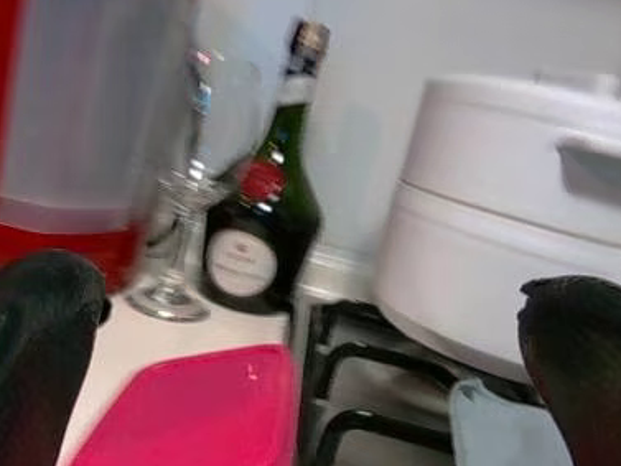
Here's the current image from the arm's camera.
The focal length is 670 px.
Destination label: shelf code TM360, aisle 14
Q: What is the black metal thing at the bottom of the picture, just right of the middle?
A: A stove grate
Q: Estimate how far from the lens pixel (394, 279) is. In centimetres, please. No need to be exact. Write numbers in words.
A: Forty-five centimetres.
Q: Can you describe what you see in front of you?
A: A blurry view of a kitchen counter and stove, with a dark green bottle, a clear stemmed glass, a bright pink plastic item, a large white pot-like appliance and a red and clear object at the left.
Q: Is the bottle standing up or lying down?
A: The bottle is standing upright.
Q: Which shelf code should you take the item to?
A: TM360
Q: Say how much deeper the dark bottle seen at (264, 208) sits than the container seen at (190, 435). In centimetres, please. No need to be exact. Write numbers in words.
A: Thirty-four centimetres.
